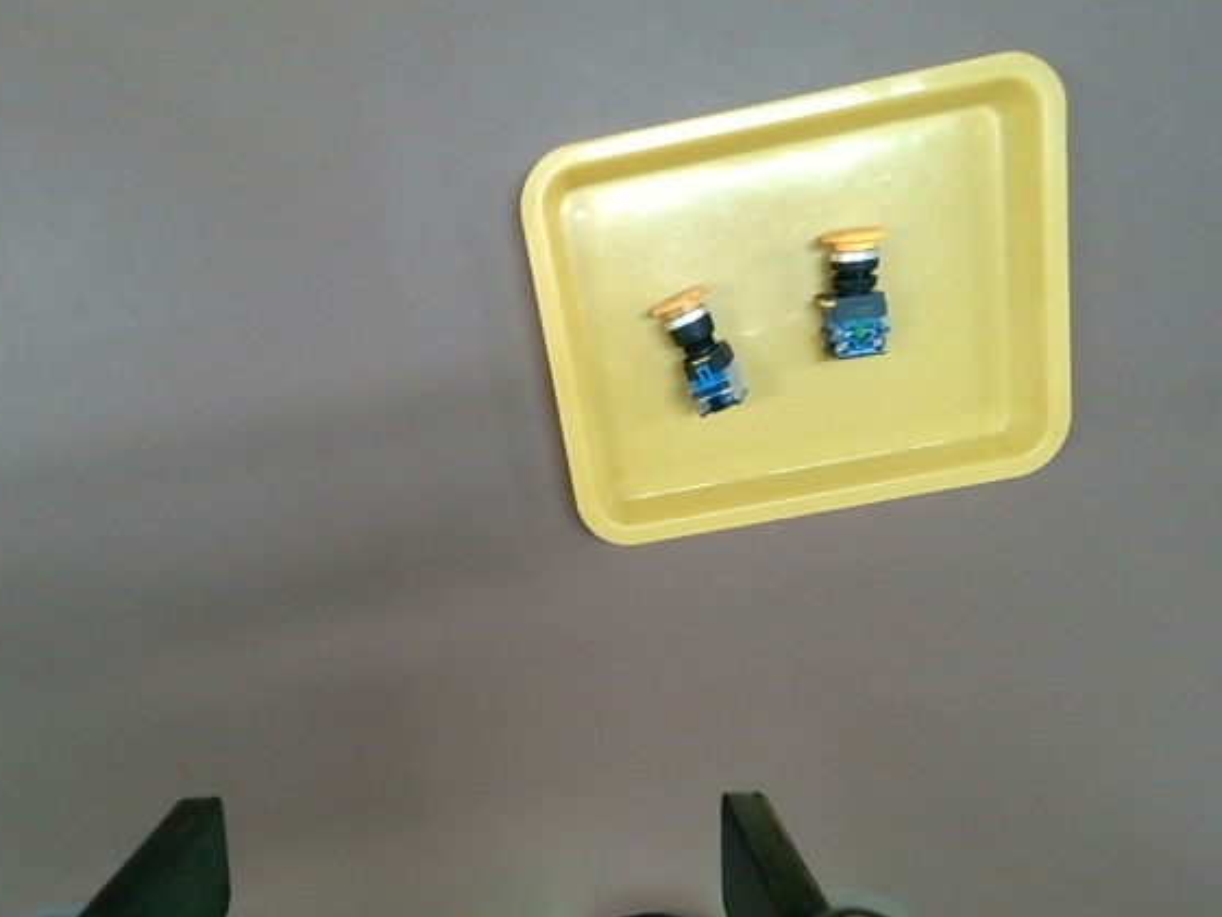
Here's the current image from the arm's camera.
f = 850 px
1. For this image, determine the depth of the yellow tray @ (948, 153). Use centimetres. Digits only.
53.4
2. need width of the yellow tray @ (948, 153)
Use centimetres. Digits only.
32.9
